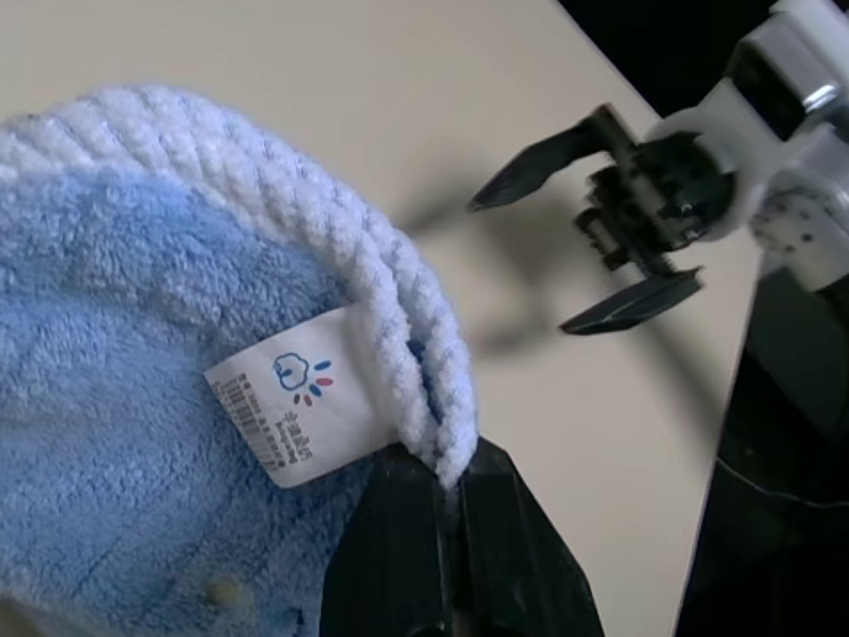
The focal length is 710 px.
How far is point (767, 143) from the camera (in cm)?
30.2
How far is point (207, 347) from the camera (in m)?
0.12
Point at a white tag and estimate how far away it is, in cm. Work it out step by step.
Position in the image: (295, 393)
Endpoints: (274, 335), (335, 468)
Size in the image = sqrt((335 - 274)^2 + (468 - 335)^2) = 146 px
Actual size: about 2.4 cm
Distance = focal length * actual size / size in the image = 710 * 2.4 / 146 = 11.7 cm
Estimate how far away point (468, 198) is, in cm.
42.2
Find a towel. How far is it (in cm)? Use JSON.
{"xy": [22, 423], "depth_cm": 12.1}
